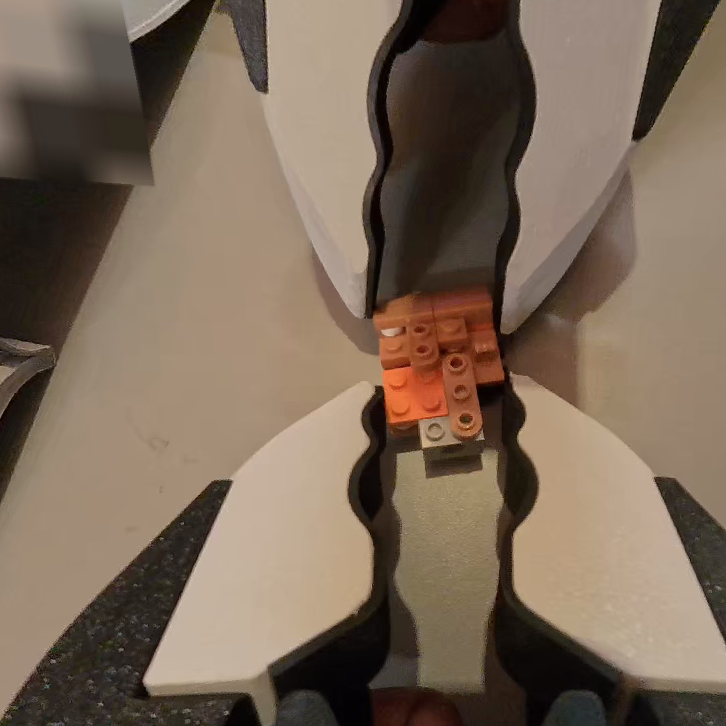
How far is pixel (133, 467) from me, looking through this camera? 16.4 centimetres
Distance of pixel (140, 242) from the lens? 19.2 centimetres
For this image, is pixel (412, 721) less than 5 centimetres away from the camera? no
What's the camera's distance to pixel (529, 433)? 10.0 centimetres
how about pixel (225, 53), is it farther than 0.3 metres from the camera no
